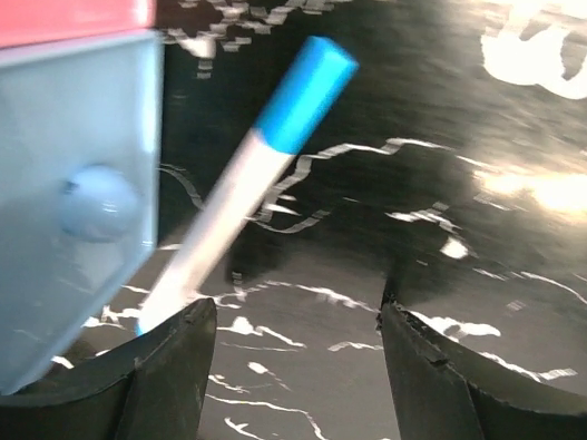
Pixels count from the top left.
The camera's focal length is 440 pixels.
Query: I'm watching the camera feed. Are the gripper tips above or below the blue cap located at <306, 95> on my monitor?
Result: The gripper tips appear below the blue cap located at <306, 95> in the image.
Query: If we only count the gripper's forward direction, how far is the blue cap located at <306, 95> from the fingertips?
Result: It's 25 mm.
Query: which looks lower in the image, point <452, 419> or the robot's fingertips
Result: Point <452, 419> is lower in the image.
